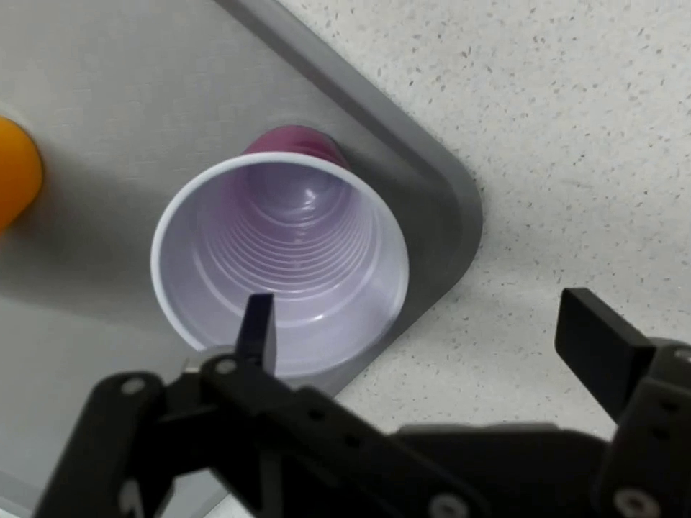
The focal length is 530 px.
Tell me how far into the scene the spot at [545, 479] sits, measured from the camera. -> 83 mm
The spot at [522, 405] is how far from the spot at [611, 265]? -> 117 mm
What is the depth value of the spot at [653, 122]? -> 290 mm
How far is the spot at [611, 265] from where the picture was taken? -> 330 mm
